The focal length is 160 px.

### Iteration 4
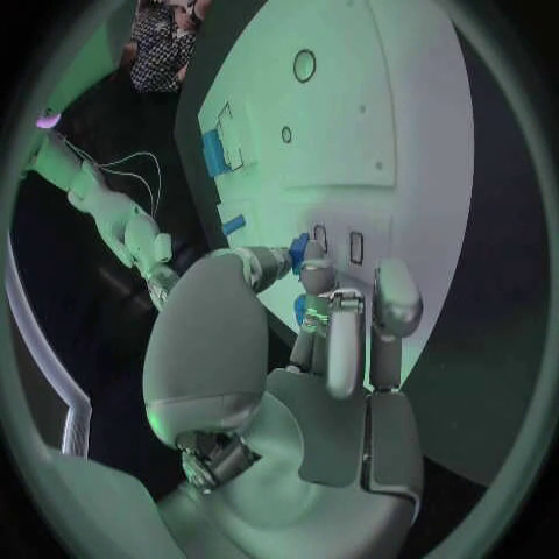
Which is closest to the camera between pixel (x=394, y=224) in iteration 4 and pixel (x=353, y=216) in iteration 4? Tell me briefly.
Pixel (x=394, y=224) in iteration 4.
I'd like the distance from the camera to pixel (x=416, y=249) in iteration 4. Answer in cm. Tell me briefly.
Roughly 8.5 cm from the viewpoint.

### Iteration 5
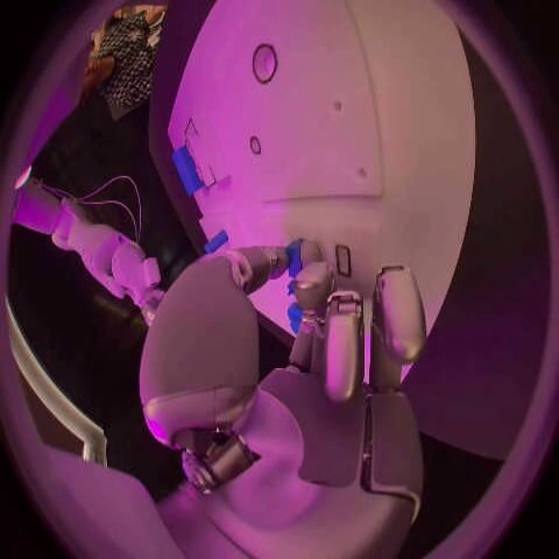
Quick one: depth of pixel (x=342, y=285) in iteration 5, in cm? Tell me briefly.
Pixel (x=342, y=285) in iteration 5 sits about 12.9 cm away.
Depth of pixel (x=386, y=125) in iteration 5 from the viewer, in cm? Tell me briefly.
Roughly 5.2 cm from the viewpoint.
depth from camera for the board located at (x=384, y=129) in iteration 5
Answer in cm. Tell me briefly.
The depth is 5.4 cm.
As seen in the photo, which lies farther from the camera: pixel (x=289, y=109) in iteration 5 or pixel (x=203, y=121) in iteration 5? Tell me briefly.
Pixel (x=203, y=121) in iteration 5 is the more distant one.
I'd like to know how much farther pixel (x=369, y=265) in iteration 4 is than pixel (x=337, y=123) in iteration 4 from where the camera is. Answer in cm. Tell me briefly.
By about 3.4 cm.
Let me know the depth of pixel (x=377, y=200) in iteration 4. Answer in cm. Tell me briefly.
Roughly 9.3 cm.
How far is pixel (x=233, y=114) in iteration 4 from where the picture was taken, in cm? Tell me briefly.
I'd estimate 13.8 cm.
